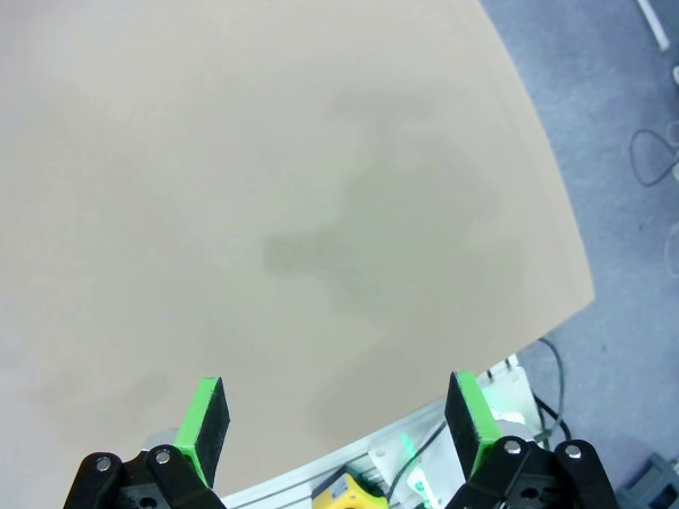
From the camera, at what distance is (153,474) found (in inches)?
3.17

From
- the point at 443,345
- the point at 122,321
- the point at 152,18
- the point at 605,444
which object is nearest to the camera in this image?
the point at 152,18

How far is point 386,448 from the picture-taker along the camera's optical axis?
1.683ft

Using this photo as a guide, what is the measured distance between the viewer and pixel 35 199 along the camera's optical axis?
0.294 meters

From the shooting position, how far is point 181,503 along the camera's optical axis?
7.2 centimetres

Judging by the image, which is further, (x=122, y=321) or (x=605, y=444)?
(x=605, y=444)

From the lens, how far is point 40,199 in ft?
0.968

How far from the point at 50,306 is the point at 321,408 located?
0.269 m

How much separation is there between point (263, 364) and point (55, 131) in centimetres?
27.6

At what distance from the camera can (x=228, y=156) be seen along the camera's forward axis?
0.311m

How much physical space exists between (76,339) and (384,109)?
337 millimetres

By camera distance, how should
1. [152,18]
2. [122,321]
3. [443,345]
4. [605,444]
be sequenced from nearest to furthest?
[152,18]
[122,321]
[443,345]
[605,444]

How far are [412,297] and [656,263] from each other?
1.665m

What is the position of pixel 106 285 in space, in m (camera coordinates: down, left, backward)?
(0.025, 0.199, -0.316)

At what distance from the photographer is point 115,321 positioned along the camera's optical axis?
1.057 ft

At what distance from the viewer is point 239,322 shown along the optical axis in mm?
336

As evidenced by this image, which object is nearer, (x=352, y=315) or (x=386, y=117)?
(x=386, y=117)

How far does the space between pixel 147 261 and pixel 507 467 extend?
0.310 meters

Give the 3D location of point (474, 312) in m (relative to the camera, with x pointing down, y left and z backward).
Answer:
(0.052, -0.122, -0.360)

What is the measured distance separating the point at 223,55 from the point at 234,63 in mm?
11

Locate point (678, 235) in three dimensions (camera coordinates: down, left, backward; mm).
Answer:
(-99, -1505, -1398)

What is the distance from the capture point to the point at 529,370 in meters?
1.374
